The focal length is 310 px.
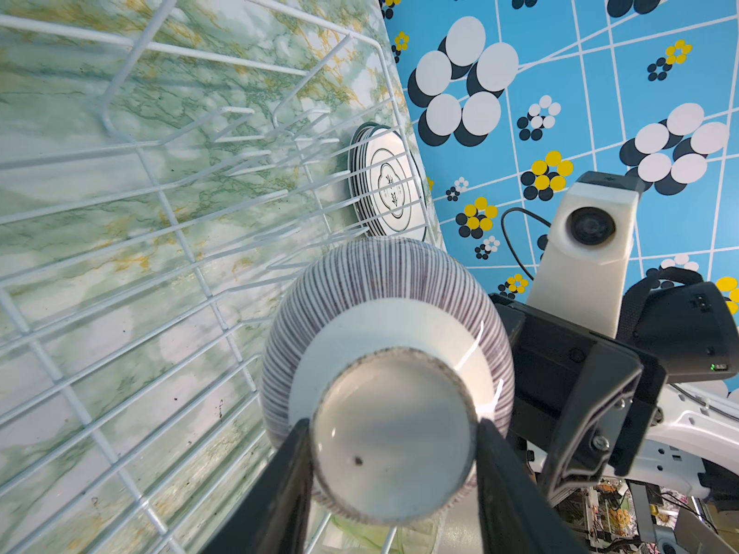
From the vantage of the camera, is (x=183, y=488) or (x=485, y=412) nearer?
(x=485, y=412)

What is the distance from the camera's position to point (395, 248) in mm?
112

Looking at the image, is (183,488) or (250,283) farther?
(250,283)

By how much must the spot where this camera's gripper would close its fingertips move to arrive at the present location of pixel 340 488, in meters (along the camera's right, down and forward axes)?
(-0.015, 0.014, 0.000)

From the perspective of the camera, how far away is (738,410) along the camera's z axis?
10.43 inches

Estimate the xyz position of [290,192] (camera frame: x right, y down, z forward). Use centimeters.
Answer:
(-7.9, -8.3, 32.2)

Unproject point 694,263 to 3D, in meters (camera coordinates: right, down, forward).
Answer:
(0.607, -0.021, 0.531)

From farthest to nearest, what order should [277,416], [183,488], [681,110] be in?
1. [681,110]
2. [183,488]
3. [277,416]

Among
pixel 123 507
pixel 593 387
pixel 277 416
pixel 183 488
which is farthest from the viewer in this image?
pixel 183 488

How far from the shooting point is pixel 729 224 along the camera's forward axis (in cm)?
48.5

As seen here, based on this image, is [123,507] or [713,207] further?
[713,207]

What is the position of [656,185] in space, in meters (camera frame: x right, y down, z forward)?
(0.520, -0.154, 0.514)

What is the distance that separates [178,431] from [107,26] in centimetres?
25.9

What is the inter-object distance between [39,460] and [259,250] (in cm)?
17.3

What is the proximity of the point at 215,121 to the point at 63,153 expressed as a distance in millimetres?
108

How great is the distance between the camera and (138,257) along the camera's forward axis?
217 millimetres

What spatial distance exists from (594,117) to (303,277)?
0.650 meters

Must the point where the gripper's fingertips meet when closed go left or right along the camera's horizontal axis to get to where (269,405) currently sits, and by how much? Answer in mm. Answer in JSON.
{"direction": "left", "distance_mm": 42}

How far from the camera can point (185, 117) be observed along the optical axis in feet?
0.824

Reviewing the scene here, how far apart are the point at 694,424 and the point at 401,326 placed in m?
0.343

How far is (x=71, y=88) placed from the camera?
19.7 centimetres

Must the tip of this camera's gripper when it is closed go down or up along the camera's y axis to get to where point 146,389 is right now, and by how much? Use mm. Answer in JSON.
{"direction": "down", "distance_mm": 21}

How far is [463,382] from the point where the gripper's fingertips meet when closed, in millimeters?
27

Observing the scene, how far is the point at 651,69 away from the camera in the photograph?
0.459 meters

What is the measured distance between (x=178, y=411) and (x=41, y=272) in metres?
0.109

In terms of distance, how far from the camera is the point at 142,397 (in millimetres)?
213

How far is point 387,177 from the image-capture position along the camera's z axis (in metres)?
0.452
